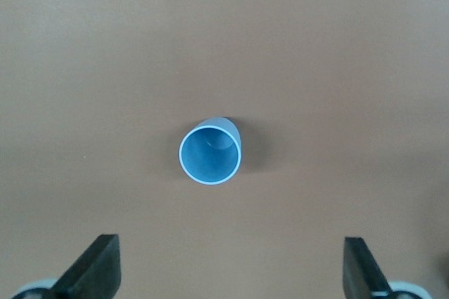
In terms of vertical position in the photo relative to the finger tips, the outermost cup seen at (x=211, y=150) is further up.
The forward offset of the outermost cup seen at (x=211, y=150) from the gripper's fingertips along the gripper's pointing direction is 41.4 centimetres.
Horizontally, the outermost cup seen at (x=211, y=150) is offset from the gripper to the left.
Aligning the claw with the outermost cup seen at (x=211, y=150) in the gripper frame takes 6.0 centimetres to the left and 5.4 centimetres down.
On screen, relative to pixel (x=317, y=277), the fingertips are higher.
